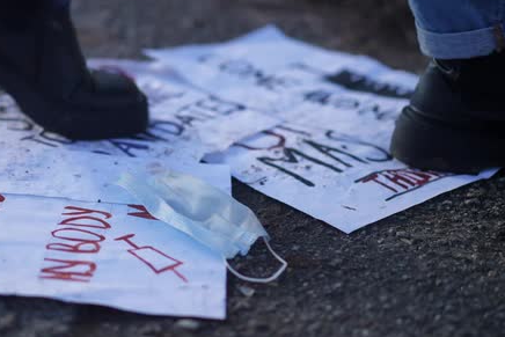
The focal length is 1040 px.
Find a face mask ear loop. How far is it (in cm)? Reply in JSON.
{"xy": [261, 279], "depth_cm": 95.7}
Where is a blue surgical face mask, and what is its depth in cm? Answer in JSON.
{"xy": [200, 213], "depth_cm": 103.6}
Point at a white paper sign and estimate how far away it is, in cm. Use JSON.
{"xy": [162, 140], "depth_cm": 122.3}
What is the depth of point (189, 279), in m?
0.946
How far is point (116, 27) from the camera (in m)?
1.677
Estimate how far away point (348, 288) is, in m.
0.948
